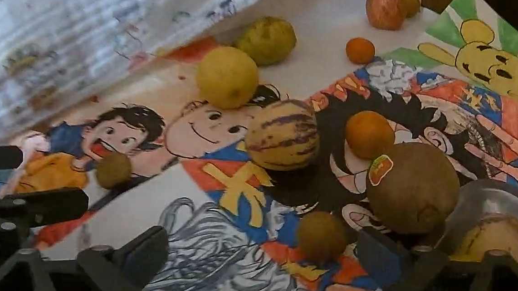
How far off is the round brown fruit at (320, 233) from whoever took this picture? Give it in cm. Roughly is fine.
Roughly 18 cm from the viewpoint.

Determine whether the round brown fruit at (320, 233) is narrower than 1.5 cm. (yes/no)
no

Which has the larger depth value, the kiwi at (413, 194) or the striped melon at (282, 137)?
The striped melon is further.

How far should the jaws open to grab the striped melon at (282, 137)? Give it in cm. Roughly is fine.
That'd be about 5 cm.

